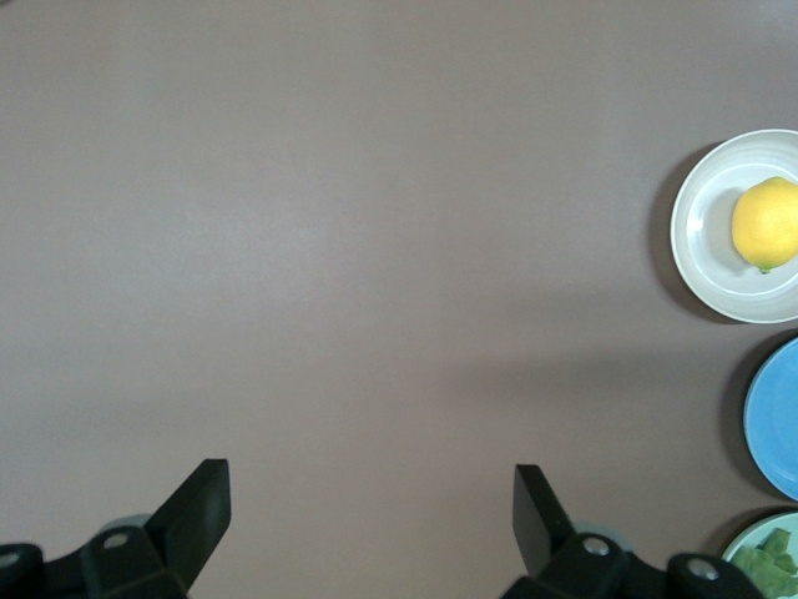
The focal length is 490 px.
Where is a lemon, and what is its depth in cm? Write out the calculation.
Location: (766, 211)
Edges: (764, 180), (764, 272)
Span in the image = 272 - 180 = 92 px
True span ~ 9.3 cm
Distance = focal length * true span / span in the image = 490 * 9.3 / 92 = 49.5 cm
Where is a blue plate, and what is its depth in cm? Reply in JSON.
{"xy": [771, 404], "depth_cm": 51.6}
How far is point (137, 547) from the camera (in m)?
0.107
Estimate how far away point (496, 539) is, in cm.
54.5
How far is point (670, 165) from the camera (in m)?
0.513
